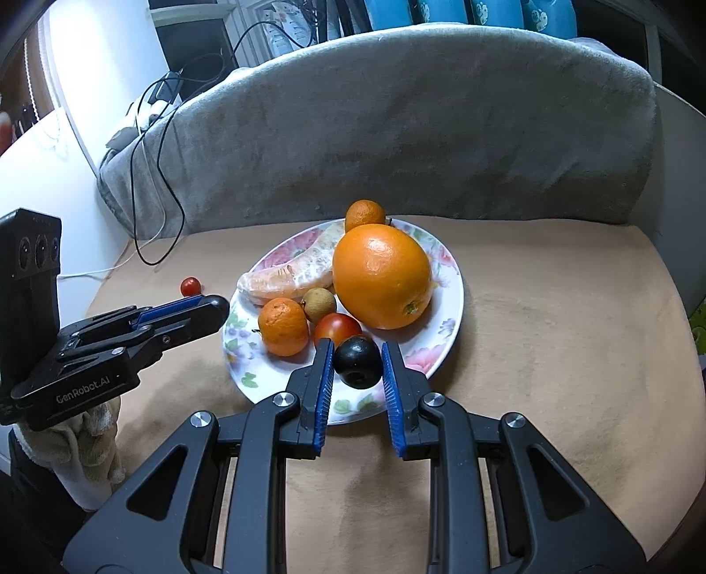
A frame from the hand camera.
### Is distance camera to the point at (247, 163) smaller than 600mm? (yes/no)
yes

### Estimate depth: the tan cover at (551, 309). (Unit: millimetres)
160mm

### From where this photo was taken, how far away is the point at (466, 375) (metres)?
0.151m

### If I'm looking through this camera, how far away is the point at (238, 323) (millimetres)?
197mm

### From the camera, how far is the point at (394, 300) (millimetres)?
148mm

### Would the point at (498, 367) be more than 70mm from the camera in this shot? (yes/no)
yes

